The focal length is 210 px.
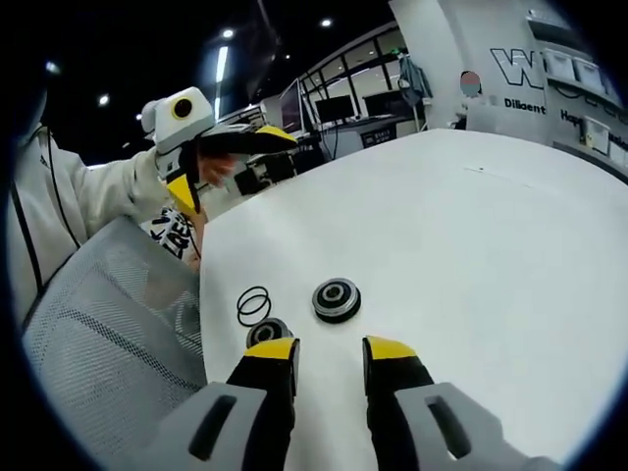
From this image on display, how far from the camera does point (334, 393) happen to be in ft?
0.402

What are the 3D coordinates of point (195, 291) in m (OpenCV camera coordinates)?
(-0.220, 0.087, 0.306)

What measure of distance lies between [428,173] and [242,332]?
17.65 inches

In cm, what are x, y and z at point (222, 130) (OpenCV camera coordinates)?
(-11.7, -12.9, 19.7)

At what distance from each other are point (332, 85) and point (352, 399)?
520.9 centimetres

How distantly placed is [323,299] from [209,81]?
465.3cm

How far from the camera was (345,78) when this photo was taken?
3.397 meters

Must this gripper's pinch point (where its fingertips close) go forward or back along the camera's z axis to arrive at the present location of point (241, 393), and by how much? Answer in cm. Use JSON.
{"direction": "back", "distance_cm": 7.0}

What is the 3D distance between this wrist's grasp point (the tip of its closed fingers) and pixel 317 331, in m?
0.054

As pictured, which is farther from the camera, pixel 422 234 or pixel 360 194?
pixel 360 194

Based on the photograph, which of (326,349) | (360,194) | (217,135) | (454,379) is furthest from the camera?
(360,194)

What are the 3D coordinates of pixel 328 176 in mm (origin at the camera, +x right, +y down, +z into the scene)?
(15, -184, 561)

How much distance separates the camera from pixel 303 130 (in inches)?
28.36

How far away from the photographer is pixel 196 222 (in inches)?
29.06

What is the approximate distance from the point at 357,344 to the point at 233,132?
0.246 meters

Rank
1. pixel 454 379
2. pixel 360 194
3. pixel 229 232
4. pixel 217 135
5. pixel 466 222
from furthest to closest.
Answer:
pixel 229 232, pixel 360 194, pixel 466 222, pixel 217 135, pixel 454 379

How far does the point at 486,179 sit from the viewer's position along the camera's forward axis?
1.003 feet

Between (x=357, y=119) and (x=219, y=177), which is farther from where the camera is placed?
(x=357, y=119)

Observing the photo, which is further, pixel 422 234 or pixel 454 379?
pixel 422 234

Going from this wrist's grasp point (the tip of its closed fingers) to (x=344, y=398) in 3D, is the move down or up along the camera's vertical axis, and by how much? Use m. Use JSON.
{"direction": "down", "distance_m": 0.050}

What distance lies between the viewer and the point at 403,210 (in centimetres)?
29.8

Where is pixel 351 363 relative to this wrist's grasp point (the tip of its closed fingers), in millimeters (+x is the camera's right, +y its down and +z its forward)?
(18, 32, 15)

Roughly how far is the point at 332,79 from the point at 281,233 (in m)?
4.966

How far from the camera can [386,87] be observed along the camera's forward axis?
109.83 inches

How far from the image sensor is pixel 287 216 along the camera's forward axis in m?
0.409

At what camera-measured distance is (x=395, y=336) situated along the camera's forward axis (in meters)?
0.148

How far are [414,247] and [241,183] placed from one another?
4.028m
